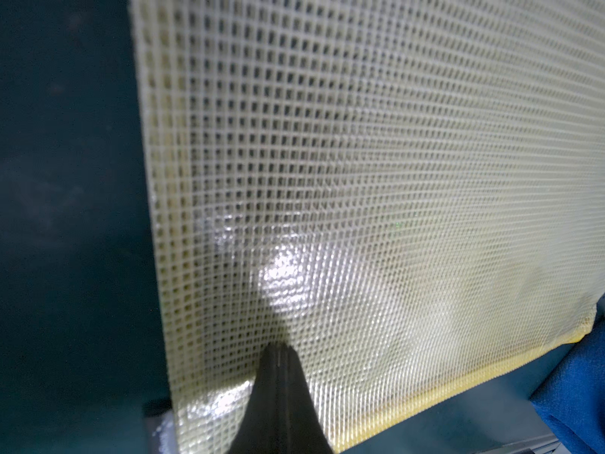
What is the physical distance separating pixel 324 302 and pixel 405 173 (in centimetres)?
5.0

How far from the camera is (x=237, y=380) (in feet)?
0.291

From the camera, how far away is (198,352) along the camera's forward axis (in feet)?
0.252

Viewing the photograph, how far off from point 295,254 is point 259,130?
0.120 feet

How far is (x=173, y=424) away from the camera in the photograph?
0.277 ft

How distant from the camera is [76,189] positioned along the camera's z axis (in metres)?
0.050

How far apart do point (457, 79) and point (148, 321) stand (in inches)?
4.33

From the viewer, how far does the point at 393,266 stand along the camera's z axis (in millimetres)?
101

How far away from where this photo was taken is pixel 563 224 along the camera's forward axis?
142 millimetres

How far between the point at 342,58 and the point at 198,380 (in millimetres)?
97

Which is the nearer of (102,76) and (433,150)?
(102,76)

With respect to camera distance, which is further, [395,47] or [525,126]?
[525,126]

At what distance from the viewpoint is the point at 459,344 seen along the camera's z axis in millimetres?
150

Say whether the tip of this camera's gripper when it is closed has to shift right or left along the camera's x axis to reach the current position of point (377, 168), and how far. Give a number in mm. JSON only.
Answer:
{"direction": "right", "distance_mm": 30}

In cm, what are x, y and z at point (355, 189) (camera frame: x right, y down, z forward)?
(1.6, -1.1, 8.0)

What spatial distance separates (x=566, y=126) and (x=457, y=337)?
10.3 centimetres

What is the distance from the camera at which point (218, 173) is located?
0.201 ft

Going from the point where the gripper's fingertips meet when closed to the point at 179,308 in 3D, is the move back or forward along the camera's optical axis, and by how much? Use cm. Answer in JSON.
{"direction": "back", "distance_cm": 2.7}

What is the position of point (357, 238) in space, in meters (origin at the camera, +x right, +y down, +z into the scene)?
(0.018, 0.004, 0.088)

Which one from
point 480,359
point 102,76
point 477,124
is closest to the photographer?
point 102,76

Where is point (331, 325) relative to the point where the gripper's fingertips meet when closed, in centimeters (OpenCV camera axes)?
(1.8, -1.3, 0.5)

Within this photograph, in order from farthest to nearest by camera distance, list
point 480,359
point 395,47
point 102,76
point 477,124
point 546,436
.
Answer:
1. point 546,436
2. point 480,359
3. point 477,124
4. point 395,47
5. point 102,76

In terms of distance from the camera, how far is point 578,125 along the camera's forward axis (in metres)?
0.111

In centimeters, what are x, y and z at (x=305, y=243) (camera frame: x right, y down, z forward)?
(0.1, 0.5, 8.0)

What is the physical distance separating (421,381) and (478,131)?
0.126 metres

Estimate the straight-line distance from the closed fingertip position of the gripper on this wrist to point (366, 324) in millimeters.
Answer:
37
